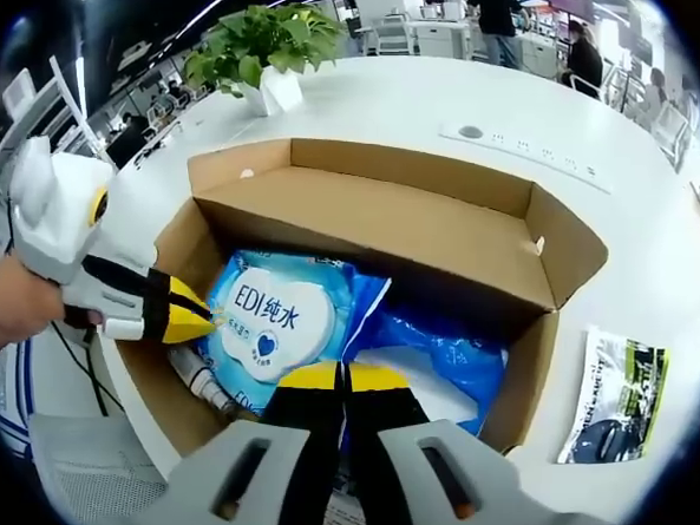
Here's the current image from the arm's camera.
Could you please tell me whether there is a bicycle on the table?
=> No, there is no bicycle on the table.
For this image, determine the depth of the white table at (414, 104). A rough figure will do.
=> 40 centimeters.
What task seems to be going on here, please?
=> Packing or unpacking a box
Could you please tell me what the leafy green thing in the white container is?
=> It is a potted plant.
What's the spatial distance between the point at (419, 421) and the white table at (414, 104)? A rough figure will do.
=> 49 centimeters.
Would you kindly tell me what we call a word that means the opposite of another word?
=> An antonym
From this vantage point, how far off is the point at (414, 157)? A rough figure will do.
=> 23 centimeters.
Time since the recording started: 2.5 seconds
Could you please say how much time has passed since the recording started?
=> 2.5 seconds
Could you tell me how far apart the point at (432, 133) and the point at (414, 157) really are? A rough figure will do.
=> 14 centimeters.
